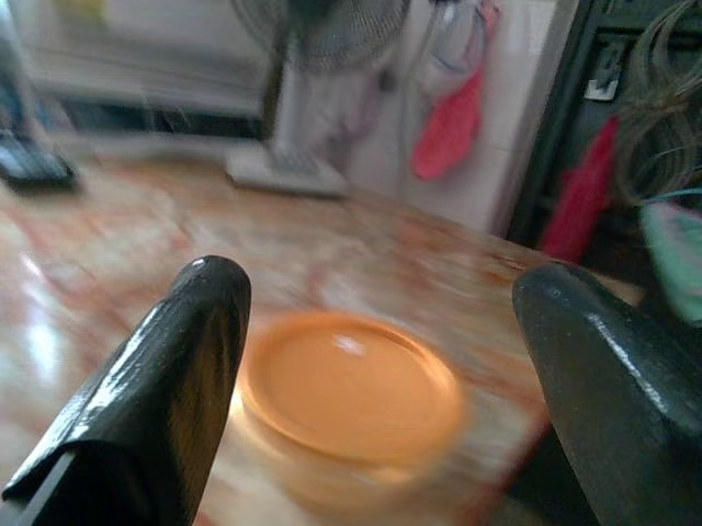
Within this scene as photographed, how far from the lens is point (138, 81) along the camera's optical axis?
0.908 m

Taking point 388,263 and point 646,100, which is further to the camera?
point 646,100

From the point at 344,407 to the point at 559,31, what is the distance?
906 millimetres

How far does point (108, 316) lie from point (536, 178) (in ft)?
2.879

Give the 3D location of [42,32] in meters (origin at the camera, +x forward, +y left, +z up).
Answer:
(0.783, 0.556, 0.408)

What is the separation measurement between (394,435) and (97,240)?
0.373 metres

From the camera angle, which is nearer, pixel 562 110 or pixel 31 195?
pixel 31 195

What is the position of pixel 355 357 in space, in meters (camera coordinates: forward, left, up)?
(0.268, -0.001, -0.058)

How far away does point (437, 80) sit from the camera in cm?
91.1

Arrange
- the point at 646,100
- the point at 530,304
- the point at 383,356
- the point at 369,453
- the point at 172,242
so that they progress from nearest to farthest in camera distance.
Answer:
the point at 530,304, the point at 369,453, the point at 383,356, the point at 172,242, the point at 646,100

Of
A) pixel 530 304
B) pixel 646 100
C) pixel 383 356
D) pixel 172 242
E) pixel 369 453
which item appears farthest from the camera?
pixel 646 100

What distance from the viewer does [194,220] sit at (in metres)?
0.555

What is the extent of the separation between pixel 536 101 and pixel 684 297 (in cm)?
46.0

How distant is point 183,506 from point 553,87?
1.015m

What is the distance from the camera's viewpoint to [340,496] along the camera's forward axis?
0.204 m

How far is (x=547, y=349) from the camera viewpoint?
0.290 feet

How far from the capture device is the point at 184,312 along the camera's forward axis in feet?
0.241

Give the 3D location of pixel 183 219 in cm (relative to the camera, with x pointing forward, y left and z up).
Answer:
(55.1, 21.3, 5.2)

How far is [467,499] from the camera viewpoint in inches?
8.80

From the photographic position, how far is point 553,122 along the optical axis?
91.2 cm

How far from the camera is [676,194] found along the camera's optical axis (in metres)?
0.795

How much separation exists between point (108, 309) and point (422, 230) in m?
0.533

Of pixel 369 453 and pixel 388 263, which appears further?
pixel 388 263
